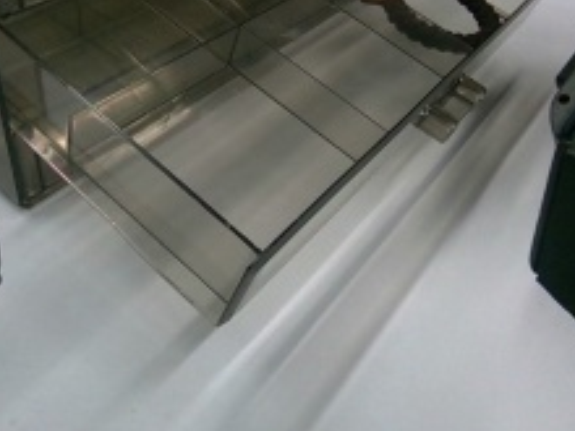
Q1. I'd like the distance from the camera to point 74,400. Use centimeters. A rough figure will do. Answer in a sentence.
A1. The camera sees point 74,400 at a depth of 15 cm.

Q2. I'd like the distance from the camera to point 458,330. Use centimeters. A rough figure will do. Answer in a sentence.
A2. The camera sees point 458,330 at a depth of 19 cm.

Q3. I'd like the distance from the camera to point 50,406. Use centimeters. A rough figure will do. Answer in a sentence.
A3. The camera sees point 50,406 at a depth of 15 cm.

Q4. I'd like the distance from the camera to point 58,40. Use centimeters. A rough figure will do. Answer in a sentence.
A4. The camera sees point 58,40 at a depth of 16 cm.

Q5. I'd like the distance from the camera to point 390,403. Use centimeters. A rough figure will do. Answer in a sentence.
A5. The camera sees point 390,403 at a depth of 17 cm.

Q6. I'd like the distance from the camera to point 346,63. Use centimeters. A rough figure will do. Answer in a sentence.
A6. The camera sees point 346,63 at a depth of 28 cm.

